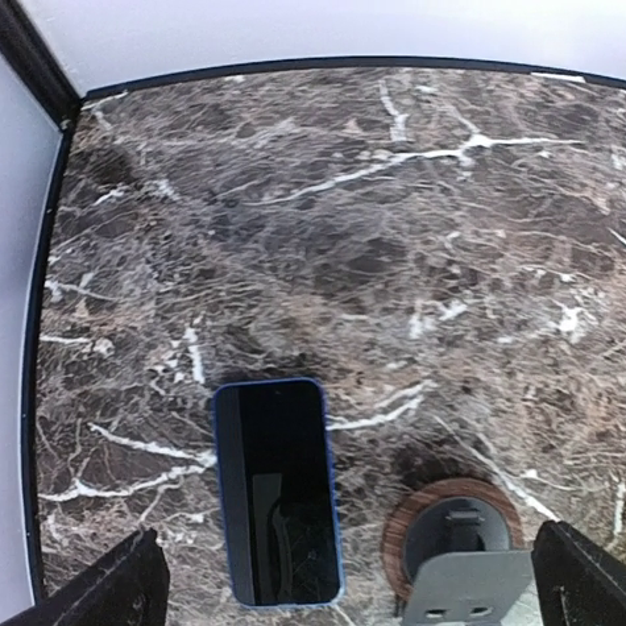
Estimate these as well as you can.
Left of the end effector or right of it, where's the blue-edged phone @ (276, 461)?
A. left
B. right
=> A
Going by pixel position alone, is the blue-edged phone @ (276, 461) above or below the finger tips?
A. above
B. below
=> A
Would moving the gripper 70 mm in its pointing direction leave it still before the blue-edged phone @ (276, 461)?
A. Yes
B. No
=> A
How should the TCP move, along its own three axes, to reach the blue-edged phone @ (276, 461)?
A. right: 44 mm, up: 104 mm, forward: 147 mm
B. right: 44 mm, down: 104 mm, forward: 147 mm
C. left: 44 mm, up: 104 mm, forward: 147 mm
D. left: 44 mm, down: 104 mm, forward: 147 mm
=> D
